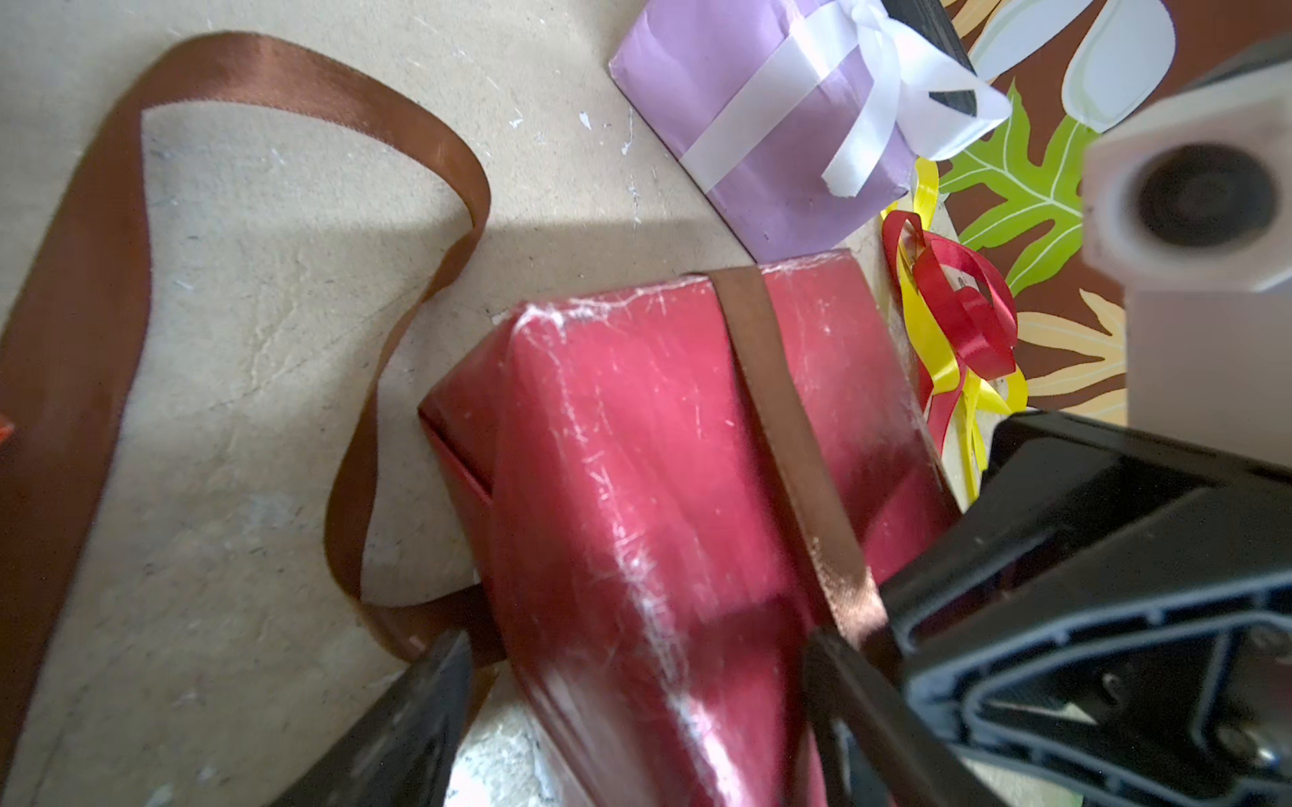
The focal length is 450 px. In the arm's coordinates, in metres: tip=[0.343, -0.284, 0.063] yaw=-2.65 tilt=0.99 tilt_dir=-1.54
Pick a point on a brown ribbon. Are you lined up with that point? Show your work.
Brown ribbon: pixel (782, 432)
Going straight down, the gripper lands at: (643, 655)
Gap right in the picture ~ 0.020 m
Gap up in the picture ~ 0.042 m
Picture right, in the arm's axes = (cos(yaw), sin(yaw)) = (cos(-2.65), sin(-2.65)) = (-0.882, -0.472)
Picture up, in the arm's axes = (-sin(yaw), cos(yaw)) = (0.472, -0.882)
Move = gap right * picture right + gap up * picture up = 0.020 * (-0.882, -0.472) + 0.042 * (0.472, -0.882) = (0.002, -0.046) m
Goal = tip + move = (0.343, -0.284) + (0.002, -0.046) = (0.345, -0.330) m
Length of the move = sqrt(0.002**2 + (-0.046)**2) = 0.046 m
Lined up (within 0.02 m)? 0.046 >= 0.02, so no
